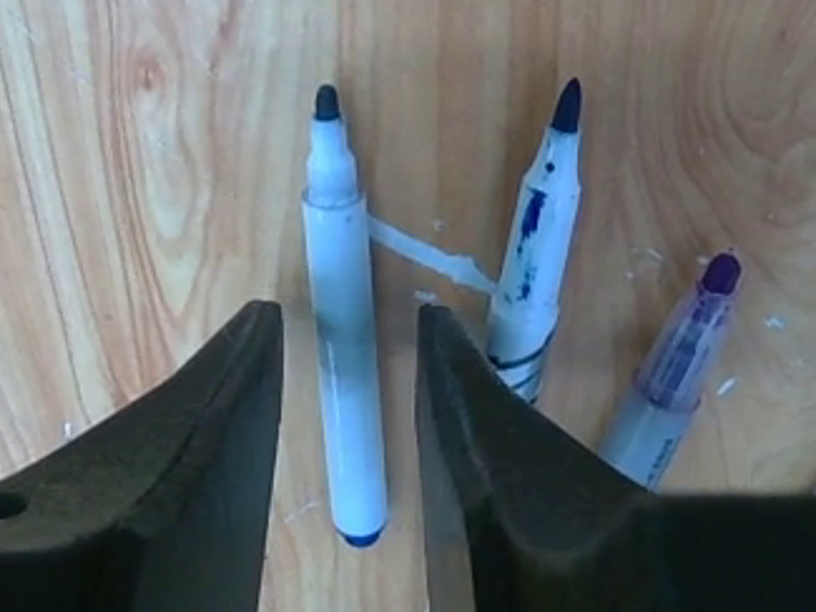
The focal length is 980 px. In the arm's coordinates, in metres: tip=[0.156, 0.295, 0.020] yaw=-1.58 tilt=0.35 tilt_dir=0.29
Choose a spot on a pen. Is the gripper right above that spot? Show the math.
Pen: at (332, 201)
Spot straight below the gripper: (347, 329)
Error right in the picture ≈ -0.002 m
Error up in the picture ≈ 0.022 m
Picture right, in the arm's axes = (cos(yaw), sin(yaw)) = (cos(-1.58), sin(-1.58)) = (-0.009, -1.000)
Picture up, in the arm's axes = (-sin(yaw), cos(yaw)) = (1.000, -0.009)
Move = error right * picture right + error up * picture up = -0.002 * (-0.009, -1.000) + 0.022 * (1.000, -0.009) = (0.022, 0.002) m
Goal = tip + move = (0.156, 0.295) + (0.022, 0.002) = (0.178, 0.297) m
Length of the move = sqrt(0.022^2 + 0.002^2) = 0.022 m
Lined up (within 0.02 m)? 0.022 >= 0.02, so no
